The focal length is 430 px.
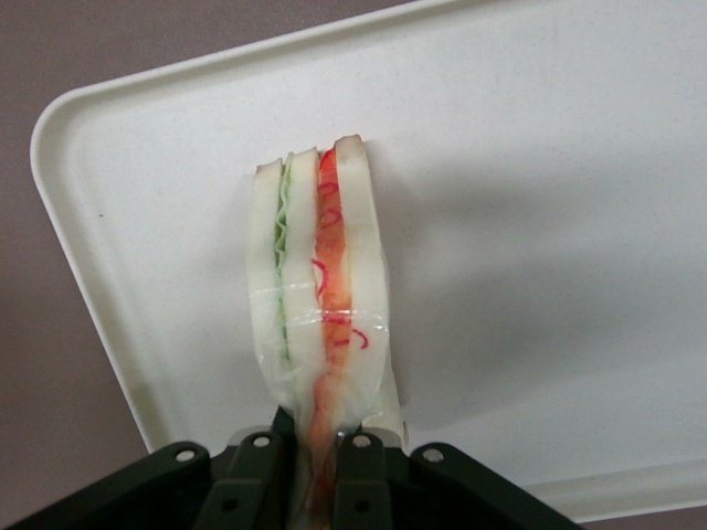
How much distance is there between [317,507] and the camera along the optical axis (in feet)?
0.386

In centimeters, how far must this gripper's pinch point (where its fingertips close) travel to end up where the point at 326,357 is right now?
3.7

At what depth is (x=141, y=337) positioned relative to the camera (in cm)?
22.0

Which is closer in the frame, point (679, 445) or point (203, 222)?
point (203, 222)

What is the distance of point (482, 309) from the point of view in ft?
0.690

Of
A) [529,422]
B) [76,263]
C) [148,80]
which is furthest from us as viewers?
[529,422]

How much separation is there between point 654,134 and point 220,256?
20.4cm

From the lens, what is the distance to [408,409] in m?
0.227

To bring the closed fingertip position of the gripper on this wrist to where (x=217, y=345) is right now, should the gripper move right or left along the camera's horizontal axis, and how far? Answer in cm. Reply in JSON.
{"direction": "left", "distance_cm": 6.0}

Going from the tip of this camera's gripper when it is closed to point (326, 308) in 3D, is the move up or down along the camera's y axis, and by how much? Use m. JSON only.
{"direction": "up", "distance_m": 0.040}

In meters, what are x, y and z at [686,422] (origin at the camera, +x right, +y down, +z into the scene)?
(0.173, 0.080, 0.224)

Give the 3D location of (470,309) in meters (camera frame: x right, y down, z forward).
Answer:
(0.056, 0.019, 0.210)

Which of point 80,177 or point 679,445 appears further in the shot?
point 679,445

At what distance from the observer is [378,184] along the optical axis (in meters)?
0.195

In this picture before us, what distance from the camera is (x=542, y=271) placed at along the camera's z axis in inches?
8.02

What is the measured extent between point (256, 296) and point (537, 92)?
0.145 m

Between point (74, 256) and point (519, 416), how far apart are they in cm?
23.7

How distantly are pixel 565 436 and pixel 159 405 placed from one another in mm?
219

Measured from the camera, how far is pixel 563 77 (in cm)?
18.0

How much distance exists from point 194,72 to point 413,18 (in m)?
0.094

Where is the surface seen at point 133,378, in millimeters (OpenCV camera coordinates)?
(-117, 56, 224)

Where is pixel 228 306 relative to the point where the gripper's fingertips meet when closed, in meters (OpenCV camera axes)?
(-0.052, -0.035, 0.051)

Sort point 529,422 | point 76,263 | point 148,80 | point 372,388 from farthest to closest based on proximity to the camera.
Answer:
point 529,422 > point 76,263 > point 148,80 > point 372,388

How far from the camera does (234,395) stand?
22.9 centimetres

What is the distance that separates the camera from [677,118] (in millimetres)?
183

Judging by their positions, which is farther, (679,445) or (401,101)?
(679,445)

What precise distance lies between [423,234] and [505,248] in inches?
1.54
